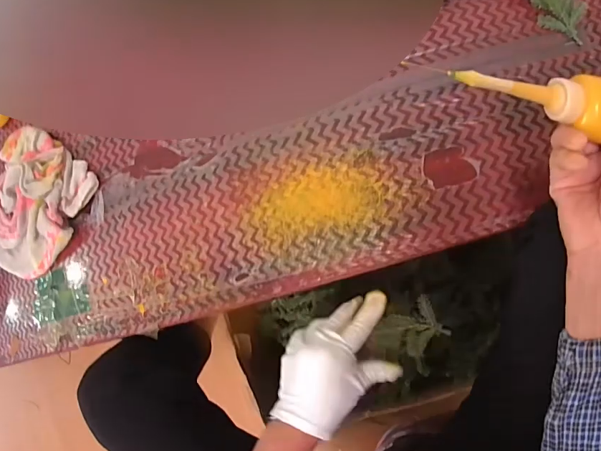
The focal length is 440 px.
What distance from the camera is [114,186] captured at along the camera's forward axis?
0.54m

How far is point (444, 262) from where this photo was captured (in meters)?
0.57

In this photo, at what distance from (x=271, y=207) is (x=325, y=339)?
0.15 metres

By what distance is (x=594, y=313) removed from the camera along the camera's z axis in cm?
25.0

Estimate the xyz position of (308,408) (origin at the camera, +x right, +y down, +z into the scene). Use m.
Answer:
(0.006, 0.162, 0.370)

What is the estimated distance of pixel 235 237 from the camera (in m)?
0.48

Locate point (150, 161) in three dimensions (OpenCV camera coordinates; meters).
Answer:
(-0.188, -0.081, 0.525)

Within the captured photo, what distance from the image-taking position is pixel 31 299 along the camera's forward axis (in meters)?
0.58

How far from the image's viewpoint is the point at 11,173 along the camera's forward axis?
517 millimetres

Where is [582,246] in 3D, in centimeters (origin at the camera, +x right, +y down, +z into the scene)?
(18.8, 1.1, 25.1)

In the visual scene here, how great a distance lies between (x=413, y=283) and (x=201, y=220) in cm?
30.0

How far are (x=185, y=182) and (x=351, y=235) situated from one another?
20.7 centimetres

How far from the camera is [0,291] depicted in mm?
612

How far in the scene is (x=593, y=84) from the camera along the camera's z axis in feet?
0.78

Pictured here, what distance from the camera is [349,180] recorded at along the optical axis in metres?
0.45

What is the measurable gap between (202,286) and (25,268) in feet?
1.08
